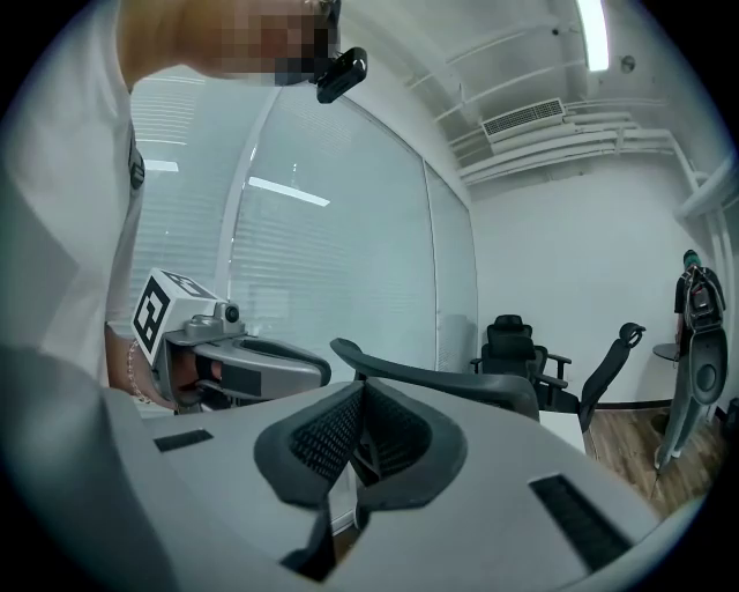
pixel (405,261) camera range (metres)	0.9
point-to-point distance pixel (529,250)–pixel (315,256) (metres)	2.1
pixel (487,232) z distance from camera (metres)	1.7
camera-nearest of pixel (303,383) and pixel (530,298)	pixel (303,383)
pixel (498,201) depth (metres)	1.6
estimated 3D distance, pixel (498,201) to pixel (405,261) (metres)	1.7
